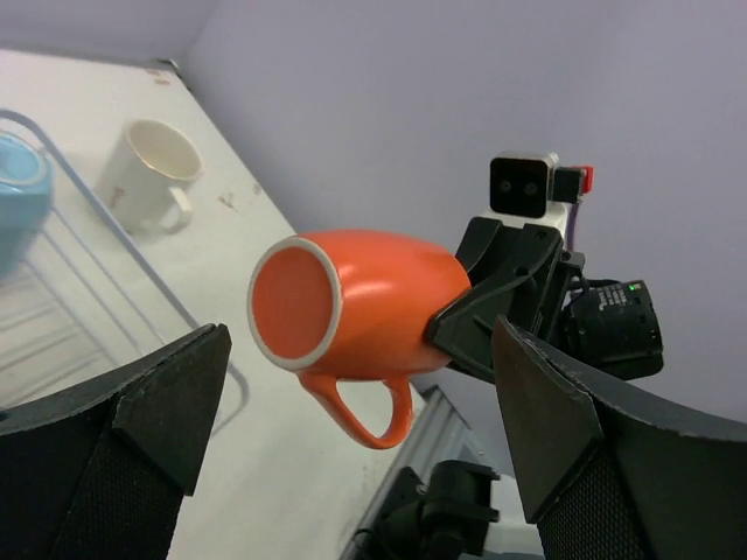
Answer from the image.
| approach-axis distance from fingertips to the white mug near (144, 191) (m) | 0.297 |
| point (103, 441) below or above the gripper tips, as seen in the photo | below |
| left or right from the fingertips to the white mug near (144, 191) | left |
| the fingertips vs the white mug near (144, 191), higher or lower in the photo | lower |
